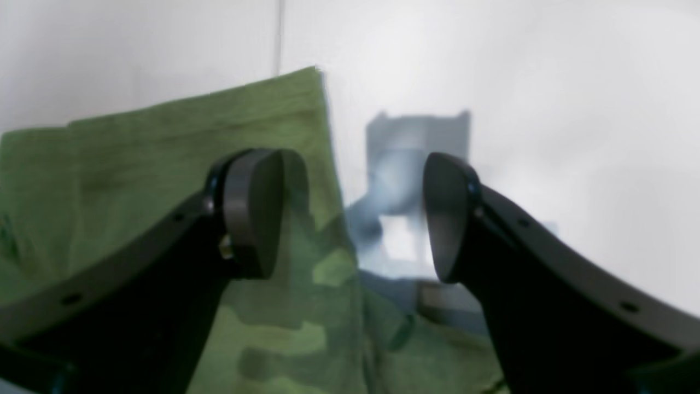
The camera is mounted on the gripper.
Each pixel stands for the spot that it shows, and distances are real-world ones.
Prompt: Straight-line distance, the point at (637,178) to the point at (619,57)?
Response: 0.045 metres

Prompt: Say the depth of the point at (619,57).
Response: 0.102 metres

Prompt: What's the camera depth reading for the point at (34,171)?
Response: 0.134 metres

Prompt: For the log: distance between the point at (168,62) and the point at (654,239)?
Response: 0.214 metres

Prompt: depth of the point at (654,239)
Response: 0.118 metres

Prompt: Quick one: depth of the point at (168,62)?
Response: 0.129 metres

